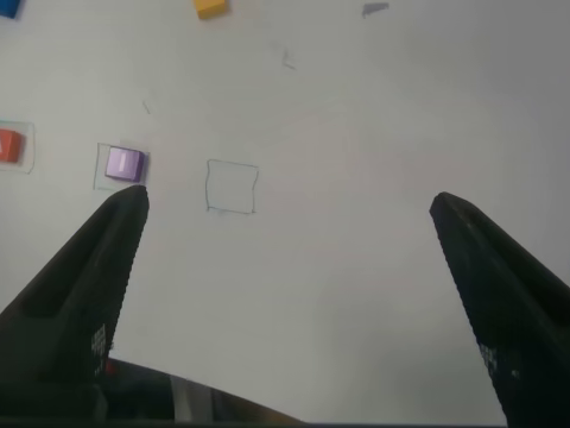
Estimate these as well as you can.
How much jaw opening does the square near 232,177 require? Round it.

0.05 meters.

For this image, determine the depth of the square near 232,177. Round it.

0.38 meters.

